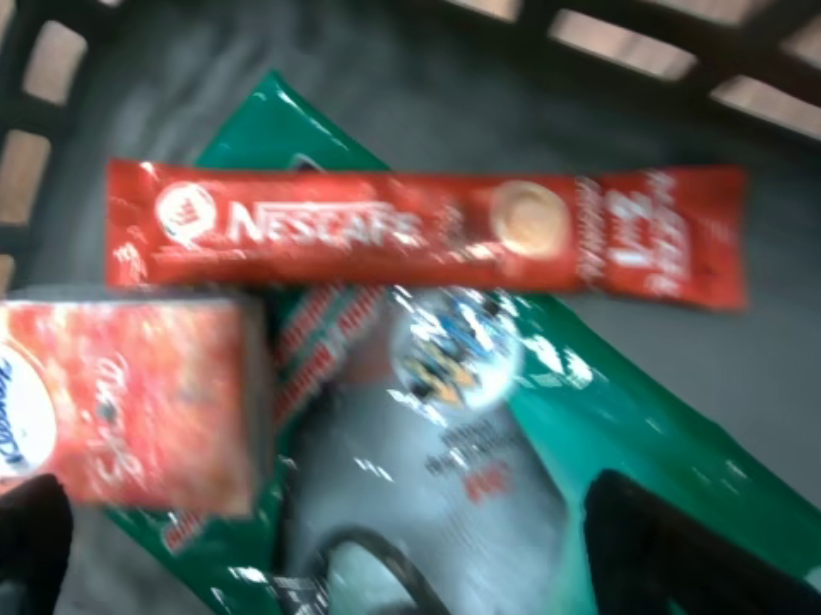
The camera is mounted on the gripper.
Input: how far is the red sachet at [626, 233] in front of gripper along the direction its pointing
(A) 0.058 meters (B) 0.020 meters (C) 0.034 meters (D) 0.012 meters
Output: A
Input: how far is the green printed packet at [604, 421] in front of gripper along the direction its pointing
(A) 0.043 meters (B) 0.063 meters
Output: A
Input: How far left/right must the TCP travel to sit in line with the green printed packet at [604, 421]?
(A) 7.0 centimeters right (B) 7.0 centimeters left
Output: A
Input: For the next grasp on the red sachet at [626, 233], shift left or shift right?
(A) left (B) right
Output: B
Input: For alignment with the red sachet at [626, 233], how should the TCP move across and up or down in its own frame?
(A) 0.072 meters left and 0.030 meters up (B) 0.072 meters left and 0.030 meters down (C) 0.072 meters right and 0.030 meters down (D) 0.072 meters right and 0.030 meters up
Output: D
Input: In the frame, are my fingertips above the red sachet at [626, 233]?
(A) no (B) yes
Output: A
